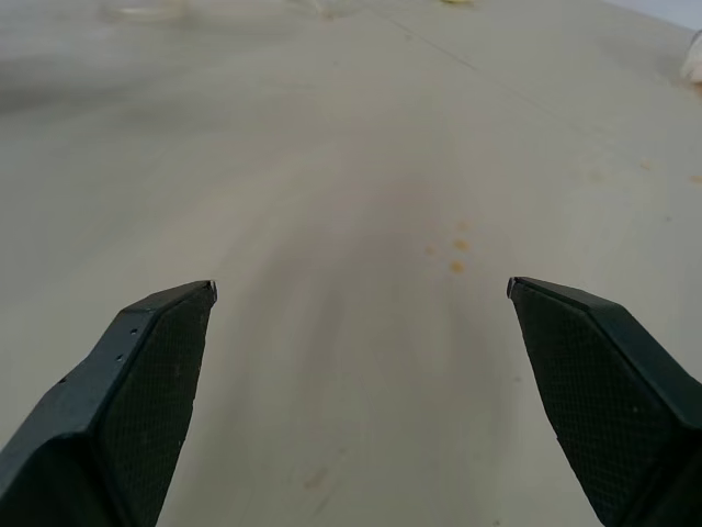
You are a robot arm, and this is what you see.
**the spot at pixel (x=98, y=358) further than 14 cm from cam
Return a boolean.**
false

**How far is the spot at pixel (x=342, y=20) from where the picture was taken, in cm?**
42.6 cm

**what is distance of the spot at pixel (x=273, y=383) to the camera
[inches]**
5.6 in

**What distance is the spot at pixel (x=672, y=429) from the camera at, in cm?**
5.6 cm

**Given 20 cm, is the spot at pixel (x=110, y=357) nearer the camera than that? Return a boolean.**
true

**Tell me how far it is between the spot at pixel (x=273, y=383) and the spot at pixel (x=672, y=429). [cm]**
11.1 cm

